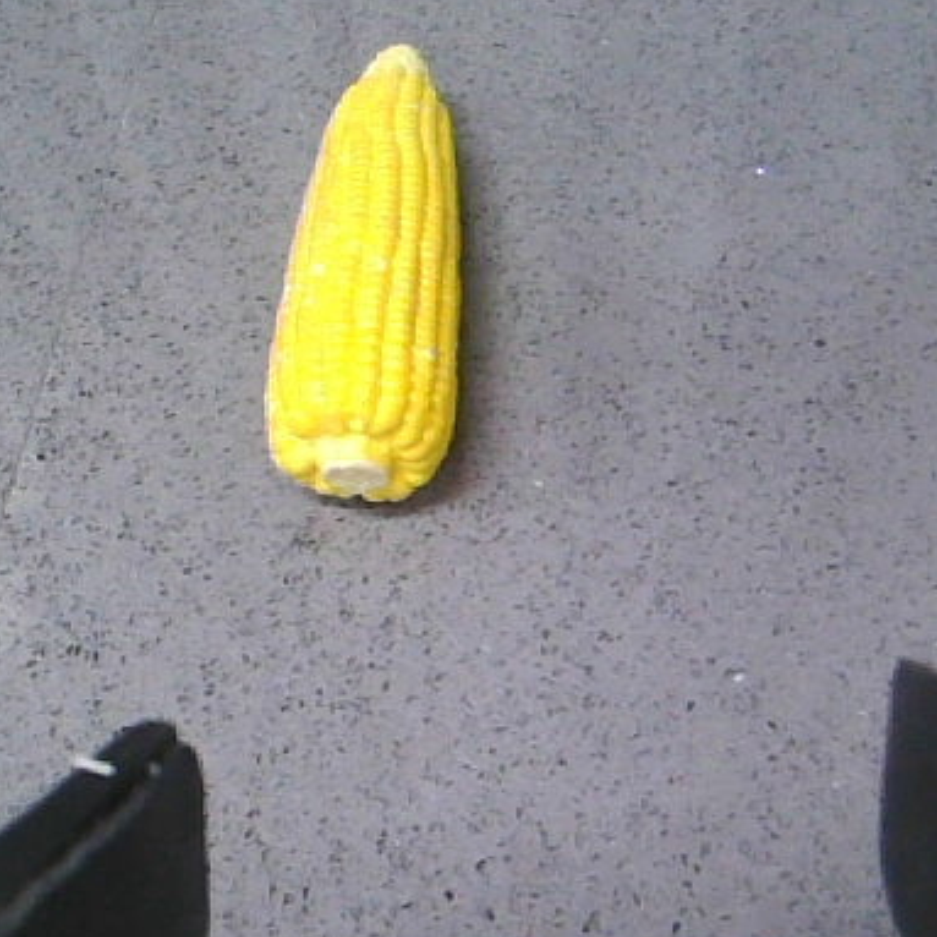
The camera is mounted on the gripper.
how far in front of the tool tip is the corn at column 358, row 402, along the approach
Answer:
19.6cm
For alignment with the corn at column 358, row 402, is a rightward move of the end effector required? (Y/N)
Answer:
N
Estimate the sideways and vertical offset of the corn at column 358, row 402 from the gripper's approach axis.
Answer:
4.8cm to the left and 2.1cm down
